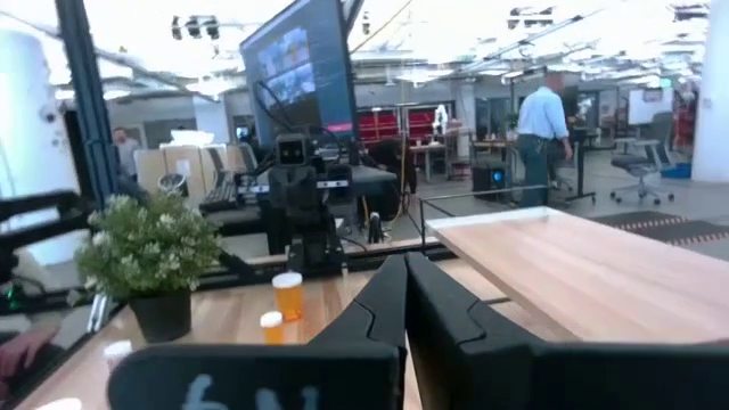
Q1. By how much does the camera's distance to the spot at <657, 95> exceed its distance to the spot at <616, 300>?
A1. 14.5 ft

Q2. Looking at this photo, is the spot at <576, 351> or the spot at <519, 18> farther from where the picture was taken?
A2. the spot at <519, 18>

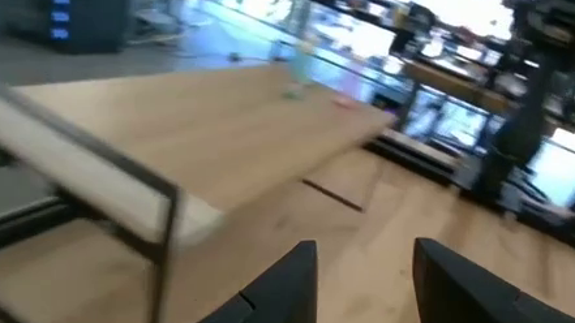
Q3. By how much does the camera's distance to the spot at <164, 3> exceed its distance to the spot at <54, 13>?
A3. 3.5 ft

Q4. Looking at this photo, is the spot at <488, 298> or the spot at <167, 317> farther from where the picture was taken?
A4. the spot at <167, 317>

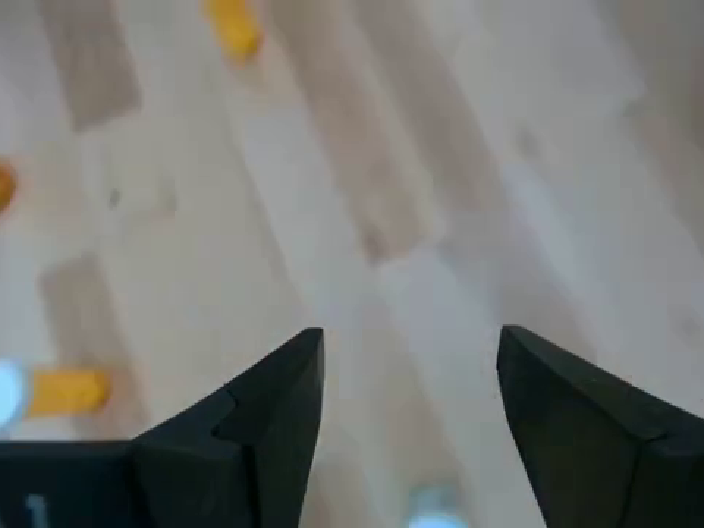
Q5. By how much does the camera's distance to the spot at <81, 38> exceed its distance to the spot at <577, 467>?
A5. 0.8 ft

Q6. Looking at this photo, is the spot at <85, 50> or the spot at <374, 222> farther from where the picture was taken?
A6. the spot at <85, 50>

